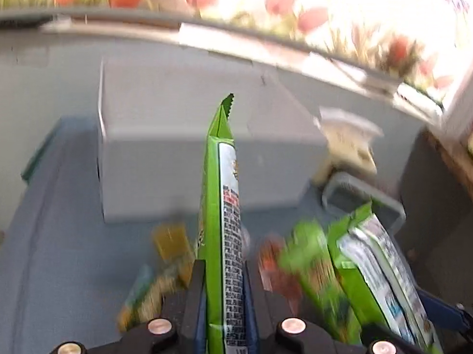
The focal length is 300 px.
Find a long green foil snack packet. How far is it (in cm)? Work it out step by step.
Position in the image: (219, 214)
Endpoints: (204, 263), (242, 261)
Span in pixels = sqrt((242 - 204)^2 + (263 - 261)^2) = 38 px
Real span: about 1.4 cm
Depth = focal length * real span / span in pixels = 300 * 1.4 / 38 = 11.1 cm
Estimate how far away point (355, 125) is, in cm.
44.2
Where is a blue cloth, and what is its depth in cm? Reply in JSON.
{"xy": [65, 268], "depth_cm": 27.3}
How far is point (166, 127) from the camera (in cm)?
50.2
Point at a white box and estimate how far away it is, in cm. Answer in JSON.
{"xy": [157, 114], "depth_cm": 47.9}
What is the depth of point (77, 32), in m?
0.445
